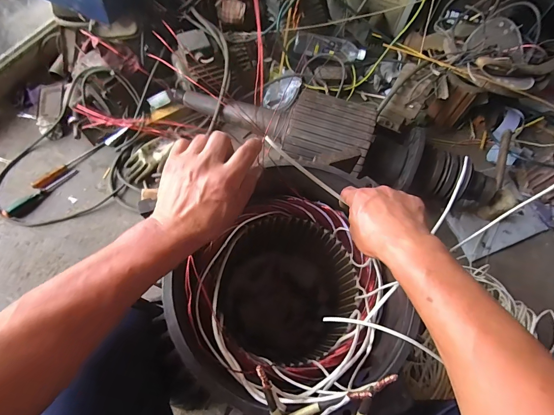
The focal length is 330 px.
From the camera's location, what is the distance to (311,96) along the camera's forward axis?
852 mm

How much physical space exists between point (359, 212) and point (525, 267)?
852mm

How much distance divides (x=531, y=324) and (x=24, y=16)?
5.464 feet

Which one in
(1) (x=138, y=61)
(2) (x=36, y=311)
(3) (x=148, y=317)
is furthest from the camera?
(1) (x=138, y=61)

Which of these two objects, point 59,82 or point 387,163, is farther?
point 59,82

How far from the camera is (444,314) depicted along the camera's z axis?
276 mm

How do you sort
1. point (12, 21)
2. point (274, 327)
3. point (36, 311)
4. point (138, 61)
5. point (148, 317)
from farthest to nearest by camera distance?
1. point (12, 21)
2. point (138, 61)
3. point (274, 327)
4. point (148, 317)
5. point (36, 311)

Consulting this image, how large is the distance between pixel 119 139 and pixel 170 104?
0.631ft

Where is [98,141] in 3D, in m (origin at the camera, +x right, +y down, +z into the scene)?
(-0.548, -0.204, 1.004)

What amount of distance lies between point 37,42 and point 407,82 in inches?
46.81

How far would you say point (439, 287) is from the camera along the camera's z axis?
28.5cm

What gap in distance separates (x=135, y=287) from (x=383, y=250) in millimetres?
247

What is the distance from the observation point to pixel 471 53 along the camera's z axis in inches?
35.13

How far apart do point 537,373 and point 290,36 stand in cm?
108.1

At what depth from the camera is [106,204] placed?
93.3 centimetres

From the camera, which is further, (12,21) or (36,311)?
(12,21)

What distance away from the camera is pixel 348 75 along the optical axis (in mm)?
1144

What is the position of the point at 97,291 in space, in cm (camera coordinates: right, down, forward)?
(-15.6, 7.3, 28.6)

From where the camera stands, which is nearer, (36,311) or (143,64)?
(36,311)

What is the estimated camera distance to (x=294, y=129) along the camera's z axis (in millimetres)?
833

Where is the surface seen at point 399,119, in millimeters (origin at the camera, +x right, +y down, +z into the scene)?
(384, -274, 1013)

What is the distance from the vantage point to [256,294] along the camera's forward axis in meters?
0.865

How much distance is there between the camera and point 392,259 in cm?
32.4
